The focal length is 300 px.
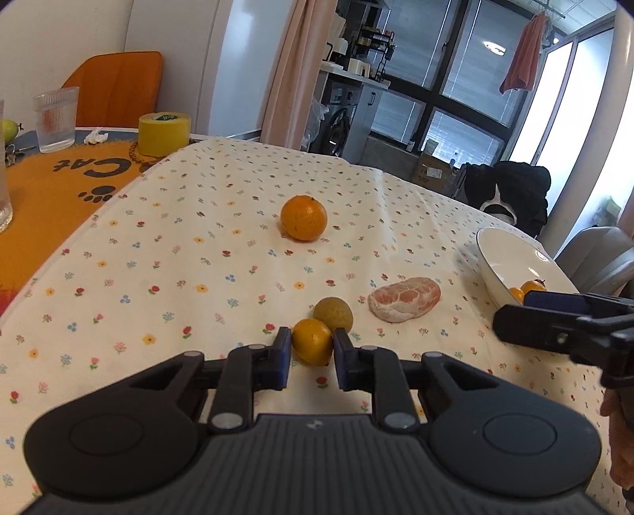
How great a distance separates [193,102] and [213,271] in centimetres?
81.5

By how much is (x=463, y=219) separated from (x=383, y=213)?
0.200 m

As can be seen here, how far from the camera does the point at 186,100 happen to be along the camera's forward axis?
2.489 ft

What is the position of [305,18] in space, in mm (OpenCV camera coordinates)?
(-34, -938, 834)

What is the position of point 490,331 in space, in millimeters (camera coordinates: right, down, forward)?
(160, 61, 229)

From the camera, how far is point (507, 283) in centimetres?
29.9

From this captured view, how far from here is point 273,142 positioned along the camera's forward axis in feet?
3.741

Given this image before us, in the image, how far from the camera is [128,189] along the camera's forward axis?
245 millimetres

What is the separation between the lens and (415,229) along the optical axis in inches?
13.87

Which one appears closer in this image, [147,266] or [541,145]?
[147,266]

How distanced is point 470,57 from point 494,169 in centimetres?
177.7

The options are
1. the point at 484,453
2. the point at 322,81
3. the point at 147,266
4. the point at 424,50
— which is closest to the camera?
the point at 484,453

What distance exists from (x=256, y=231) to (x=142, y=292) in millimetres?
113

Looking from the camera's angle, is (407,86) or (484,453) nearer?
(484,453)

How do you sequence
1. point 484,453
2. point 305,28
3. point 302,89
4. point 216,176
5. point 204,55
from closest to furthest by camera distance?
point 484,453
point 216,176
point 204,55
point 305,28
point 302,89

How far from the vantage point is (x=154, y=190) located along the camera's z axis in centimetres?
25.6

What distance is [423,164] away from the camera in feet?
7.508

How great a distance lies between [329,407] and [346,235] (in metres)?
0.182

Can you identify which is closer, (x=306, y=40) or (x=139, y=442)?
(x=139, y=442)

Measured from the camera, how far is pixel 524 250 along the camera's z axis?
0.339m

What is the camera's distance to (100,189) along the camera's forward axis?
25.5 cm

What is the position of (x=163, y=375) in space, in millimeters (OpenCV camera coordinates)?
(-49, 36, 81)

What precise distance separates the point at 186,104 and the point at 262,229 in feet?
2.579
